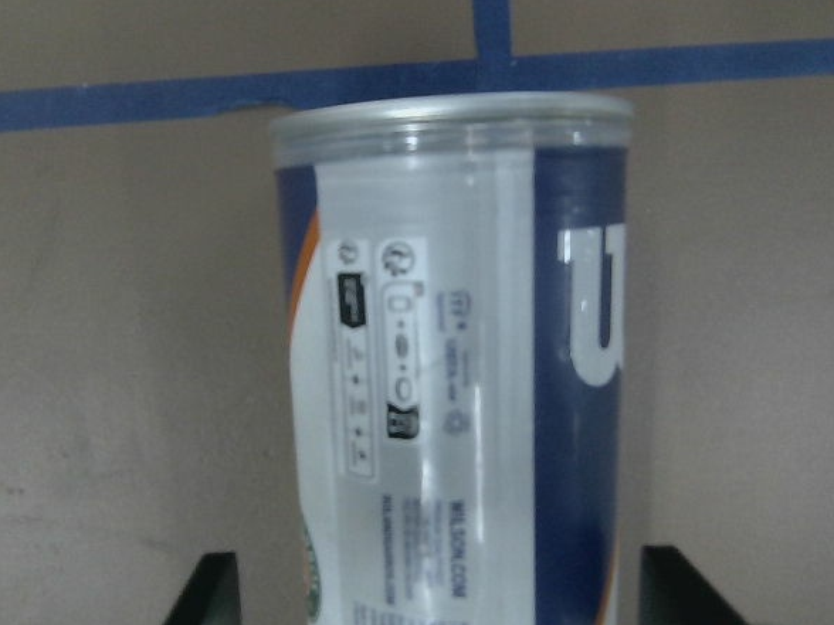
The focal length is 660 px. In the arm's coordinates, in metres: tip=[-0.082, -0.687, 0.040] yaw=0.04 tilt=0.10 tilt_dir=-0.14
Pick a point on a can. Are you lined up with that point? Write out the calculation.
Can: pixel (454, 231)
Where the gripper would land: (434, 563)
Error right in the picture ≈ -0.002 m
Error up in the picture ≈ 0.080 m
Picture right, in the arm's axes = (cos(yaw), sin(yaw)) = (cos(0.04), sin(0.04)) = (0.999, 0.040)
Picture up, in the arm's axes = (-sin(yaw), cos(yaw)) = (-0.040, 0.999)
Move = error right × picture right + error up × picture up = -0.002 × (0.999, 0.040) + 0.080 × (-0.040, 0.999) = (-0.005, 0.080) m
Goal = tip + move = (-0.082, -0.687) + (-0.005, 0.080) = (-0.087, -0.607) m
Length of the move = √((-0.005)² + 0.080²) = 0.080 m
Lined up (within 0.02 m)? 0.080 ≥ 0.02, so no
